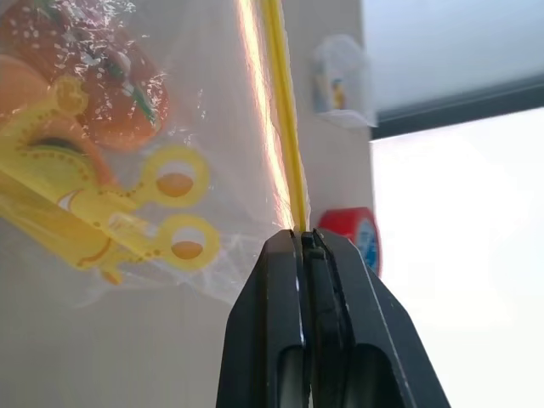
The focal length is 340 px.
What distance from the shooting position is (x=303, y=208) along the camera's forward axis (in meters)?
0.094

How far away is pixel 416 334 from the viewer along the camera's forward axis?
0.060 metres

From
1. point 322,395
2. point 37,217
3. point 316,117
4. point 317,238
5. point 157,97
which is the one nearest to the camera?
point 322,395

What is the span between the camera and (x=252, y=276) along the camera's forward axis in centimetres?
7.2

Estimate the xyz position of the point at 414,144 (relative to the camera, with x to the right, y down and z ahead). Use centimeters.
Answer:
(35.1, -14.6, 79.7)

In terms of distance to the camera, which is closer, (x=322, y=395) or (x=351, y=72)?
(x=322, y=395)

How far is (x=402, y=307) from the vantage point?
0.210 ft

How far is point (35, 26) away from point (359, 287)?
17.6cm

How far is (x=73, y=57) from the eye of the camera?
156 millimetres

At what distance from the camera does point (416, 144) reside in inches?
31.28

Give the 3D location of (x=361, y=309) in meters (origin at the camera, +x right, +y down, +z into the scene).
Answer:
(0.017, 0.019, 0.062)

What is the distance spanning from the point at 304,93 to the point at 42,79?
306 mm

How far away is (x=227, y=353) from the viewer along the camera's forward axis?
0.195 feet

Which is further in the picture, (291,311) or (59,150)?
(59,150)

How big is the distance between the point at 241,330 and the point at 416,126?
0.836 meters

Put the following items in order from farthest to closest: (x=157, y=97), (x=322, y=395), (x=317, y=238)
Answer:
(x=157, y=97), (x=317, y=238), (x=322, y=395)

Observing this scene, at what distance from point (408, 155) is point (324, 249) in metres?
0.801

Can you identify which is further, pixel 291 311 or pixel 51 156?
pixel 51 156

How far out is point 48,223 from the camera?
14.1cm

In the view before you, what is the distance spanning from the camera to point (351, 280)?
67mm

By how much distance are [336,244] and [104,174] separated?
0.129 meters

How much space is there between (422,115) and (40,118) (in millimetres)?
809

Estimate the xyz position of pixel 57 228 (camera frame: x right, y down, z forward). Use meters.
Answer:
(-0.092, 0.010, 0.144)
